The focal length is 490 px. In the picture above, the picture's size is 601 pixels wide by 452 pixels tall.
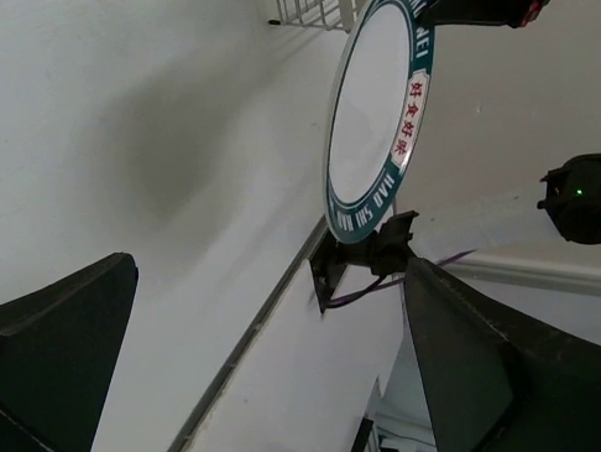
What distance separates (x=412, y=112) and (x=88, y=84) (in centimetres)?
24.6

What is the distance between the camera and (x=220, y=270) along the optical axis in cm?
52.1

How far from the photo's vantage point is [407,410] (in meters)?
2.474

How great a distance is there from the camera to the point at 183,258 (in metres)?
0.461

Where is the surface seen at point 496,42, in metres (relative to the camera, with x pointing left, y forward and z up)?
(-0.335, 0.825, 0.313)

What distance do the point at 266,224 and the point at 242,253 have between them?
0.059 metres

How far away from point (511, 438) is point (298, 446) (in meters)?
0.733

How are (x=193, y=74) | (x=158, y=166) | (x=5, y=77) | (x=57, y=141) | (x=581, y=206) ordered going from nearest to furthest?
1. (x=5, y=77)
2. (x=57, y=141)
3. (x=158, y=166)
4. (x=193, y=74)
5. (x=581, y=206)

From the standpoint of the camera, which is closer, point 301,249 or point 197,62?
point 197,62

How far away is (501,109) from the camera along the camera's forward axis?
89.1 centimetres

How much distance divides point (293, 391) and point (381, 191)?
0.432m

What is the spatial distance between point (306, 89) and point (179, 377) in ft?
1.322

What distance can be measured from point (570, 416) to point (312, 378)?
2.414 ft

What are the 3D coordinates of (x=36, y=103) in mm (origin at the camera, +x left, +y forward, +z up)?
(173, 308, 80)

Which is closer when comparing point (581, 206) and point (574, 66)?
point (581, 206)

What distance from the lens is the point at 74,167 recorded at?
340 millimetres

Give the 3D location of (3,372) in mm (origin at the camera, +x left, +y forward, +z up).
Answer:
(51, 82, -25)

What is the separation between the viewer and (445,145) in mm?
982

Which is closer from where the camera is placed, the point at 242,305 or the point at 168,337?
the point at 168,337

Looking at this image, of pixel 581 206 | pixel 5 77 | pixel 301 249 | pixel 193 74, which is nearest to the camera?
pixel 5 77

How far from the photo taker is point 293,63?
2.035ft

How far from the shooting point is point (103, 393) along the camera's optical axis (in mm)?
127

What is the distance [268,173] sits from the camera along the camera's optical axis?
0.594 metres
